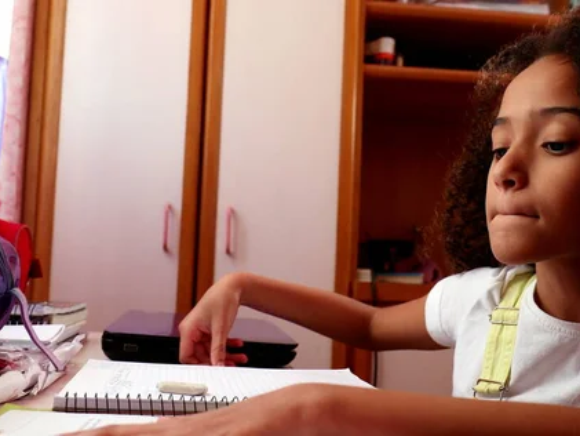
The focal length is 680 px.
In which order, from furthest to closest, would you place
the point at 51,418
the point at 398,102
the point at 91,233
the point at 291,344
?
the point at 398,102, the point at 91,233, the point at 291,344, the point at 51,418

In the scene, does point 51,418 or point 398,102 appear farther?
point 398,102

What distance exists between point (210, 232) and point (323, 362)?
44cm

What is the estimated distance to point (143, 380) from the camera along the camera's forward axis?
0.64m

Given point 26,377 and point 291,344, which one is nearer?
point 26,377

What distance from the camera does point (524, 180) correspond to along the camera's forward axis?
64cm

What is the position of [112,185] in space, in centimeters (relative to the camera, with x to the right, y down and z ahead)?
(-45, -8, 172)

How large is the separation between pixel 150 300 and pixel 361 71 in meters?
0.80

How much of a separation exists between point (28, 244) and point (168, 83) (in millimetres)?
662

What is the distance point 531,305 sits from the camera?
0.76 meters

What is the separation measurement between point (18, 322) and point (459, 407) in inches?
29.1

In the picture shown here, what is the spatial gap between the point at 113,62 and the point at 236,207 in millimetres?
482

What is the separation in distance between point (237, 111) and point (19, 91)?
0.53m

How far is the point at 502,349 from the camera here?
2.51 feet

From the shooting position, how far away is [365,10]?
182cm

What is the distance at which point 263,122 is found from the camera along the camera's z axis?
1773 mm

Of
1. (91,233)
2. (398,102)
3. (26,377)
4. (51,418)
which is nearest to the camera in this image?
(51,418)

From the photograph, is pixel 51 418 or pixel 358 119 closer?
pixel 51 418

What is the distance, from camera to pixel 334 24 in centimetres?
181

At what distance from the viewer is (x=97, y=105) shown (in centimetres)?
172

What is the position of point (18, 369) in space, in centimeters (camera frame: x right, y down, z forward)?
(-25, 14, 63)

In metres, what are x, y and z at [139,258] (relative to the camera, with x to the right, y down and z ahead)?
(-0.38, 0.10, 1.71)

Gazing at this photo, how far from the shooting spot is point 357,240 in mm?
1784
